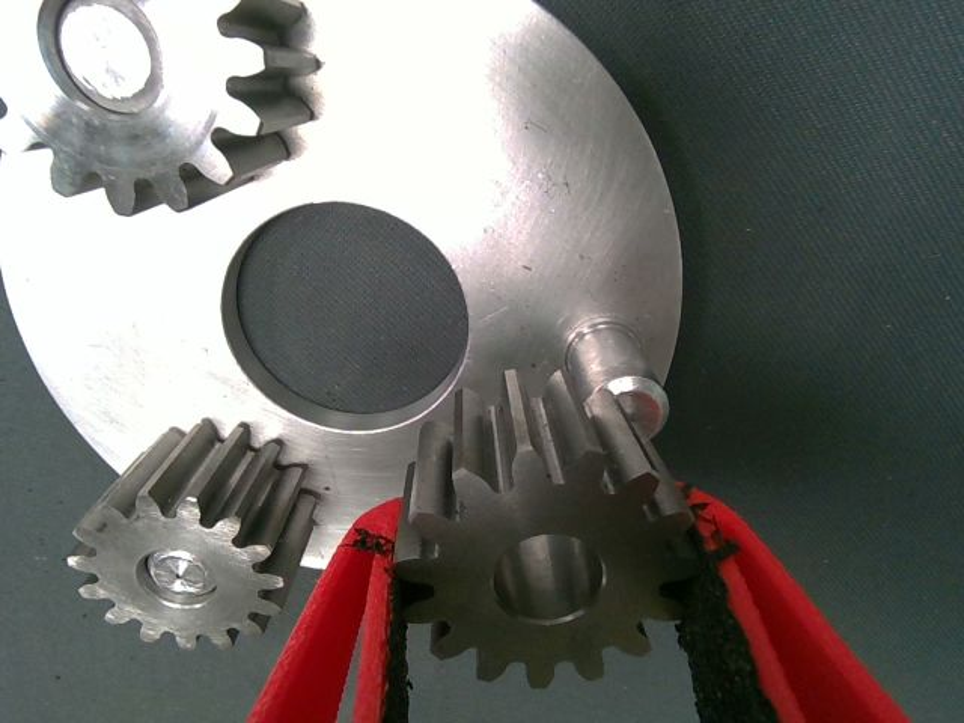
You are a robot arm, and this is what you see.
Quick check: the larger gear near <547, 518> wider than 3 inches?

No

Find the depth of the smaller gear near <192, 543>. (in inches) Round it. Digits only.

4

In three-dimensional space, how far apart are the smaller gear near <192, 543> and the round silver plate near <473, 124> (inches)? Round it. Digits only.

4

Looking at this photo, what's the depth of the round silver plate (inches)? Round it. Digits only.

4

